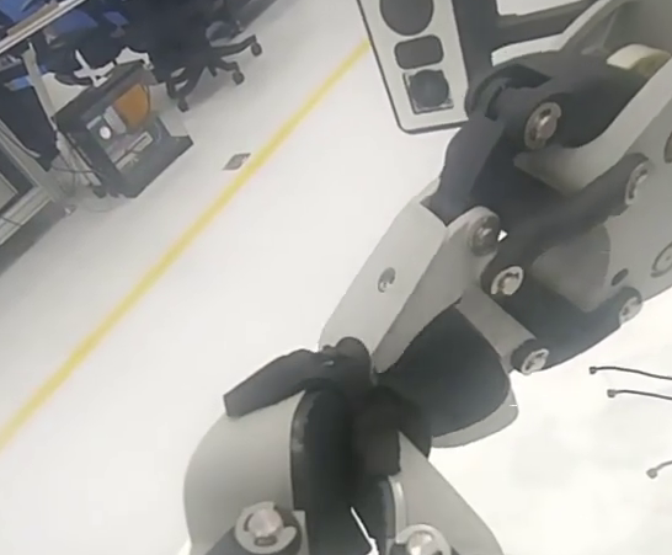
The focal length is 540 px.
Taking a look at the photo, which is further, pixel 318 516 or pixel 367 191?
pixel 367 191

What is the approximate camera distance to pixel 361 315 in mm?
143

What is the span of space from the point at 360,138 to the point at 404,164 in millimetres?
363

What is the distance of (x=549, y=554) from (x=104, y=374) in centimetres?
184.4

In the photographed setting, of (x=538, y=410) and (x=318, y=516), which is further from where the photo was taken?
(x=538, y=410)

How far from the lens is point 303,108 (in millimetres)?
2915

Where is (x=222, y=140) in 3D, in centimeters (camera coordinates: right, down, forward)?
(-56.8, -62.4, 304.9)

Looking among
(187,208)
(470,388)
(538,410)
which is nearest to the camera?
(470,388)

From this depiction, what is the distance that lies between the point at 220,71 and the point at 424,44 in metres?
3.853

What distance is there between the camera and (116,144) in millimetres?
2958

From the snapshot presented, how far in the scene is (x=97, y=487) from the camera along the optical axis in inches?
58.22

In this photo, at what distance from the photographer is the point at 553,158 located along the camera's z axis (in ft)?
0.429

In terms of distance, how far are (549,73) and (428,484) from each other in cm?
9.1

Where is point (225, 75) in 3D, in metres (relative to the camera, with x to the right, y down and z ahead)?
(-0.657, -1.132, 3.754)

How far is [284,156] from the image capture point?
2598 mm

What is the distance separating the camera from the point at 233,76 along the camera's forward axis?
361.8 centimetres

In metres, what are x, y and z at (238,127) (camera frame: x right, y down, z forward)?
(-0.492, -0.698, 3.096)

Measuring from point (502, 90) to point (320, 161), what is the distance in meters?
2.331

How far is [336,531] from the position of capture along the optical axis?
4.27 inches

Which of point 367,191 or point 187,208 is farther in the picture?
point 187,208

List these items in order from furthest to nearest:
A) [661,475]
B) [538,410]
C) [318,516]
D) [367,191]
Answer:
[367,191] → [538,410] → [661,475] → [318,516]

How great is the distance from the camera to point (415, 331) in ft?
0.449

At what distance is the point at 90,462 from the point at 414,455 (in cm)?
173.1
